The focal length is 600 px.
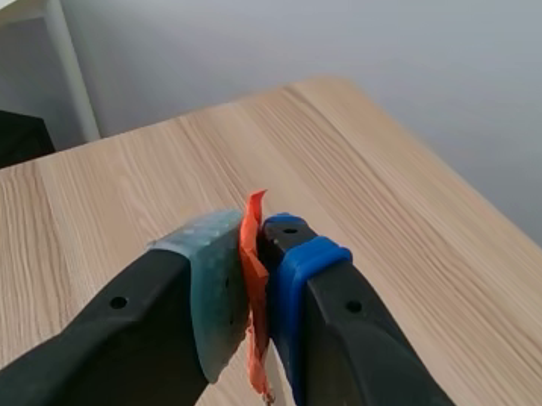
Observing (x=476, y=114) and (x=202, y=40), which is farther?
(x=202, y=40)

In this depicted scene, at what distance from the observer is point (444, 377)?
450mm

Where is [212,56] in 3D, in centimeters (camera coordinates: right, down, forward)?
(-11.4, -28.9, 119.6)

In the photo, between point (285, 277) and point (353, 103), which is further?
point (353, 103)

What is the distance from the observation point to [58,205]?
0.636m

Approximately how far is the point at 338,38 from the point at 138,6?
1.379 feet

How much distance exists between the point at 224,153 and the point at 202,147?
30mm

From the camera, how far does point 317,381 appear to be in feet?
0.314

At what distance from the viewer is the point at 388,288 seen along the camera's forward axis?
0.521m

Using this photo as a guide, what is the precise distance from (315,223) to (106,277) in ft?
0.671

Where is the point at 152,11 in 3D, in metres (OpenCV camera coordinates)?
(-0.231, -0.375, 1.188)

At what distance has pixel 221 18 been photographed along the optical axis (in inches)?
44.30

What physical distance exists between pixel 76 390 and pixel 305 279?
0.042 metres

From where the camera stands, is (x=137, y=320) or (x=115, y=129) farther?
(x=115, y=129)

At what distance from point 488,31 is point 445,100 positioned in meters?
0.145

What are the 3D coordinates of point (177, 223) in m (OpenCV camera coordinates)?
(-0.093, 0.021, 0.603)

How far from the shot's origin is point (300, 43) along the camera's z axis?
1.080 meters

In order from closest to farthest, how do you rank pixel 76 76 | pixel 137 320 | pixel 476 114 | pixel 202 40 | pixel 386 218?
pixel 137 320
pixel 386 218
pixel 476 114
pixel 202 40
pixel 76 76

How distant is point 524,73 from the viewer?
916 mm

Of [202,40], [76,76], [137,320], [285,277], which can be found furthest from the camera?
[76,76]

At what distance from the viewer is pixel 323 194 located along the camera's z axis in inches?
24.45

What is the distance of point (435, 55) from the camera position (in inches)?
38.27

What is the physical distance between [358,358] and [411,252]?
0.491 metres
